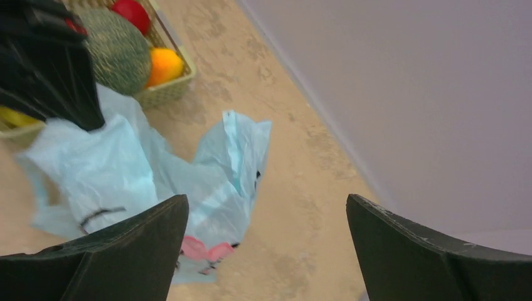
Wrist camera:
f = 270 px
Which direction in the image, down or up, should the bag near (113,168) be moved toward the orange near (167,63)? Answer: up
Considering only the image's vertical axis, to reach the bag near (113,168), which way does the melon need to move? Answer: down
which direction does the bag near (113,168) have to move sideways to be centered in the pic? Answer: right
